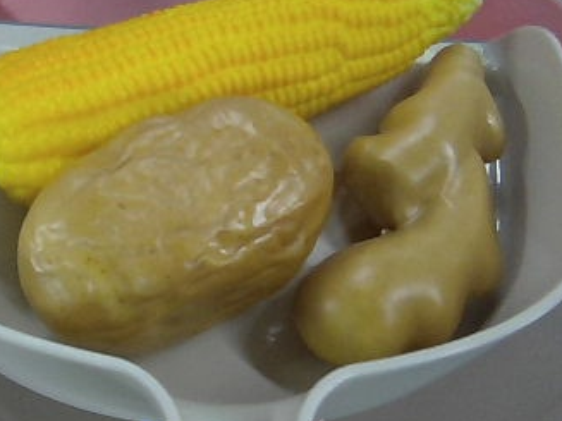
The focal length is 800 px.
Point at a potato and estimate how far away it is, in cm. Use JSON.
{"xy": [186, 220], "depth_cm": 20.2}
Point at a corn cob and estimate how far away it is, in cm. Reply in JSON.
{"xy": [308, 43], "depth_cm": 22.5}
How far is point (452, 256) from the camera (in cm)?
21.0
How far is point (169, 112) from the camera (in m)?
0.218
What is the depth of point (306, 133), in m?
0.216
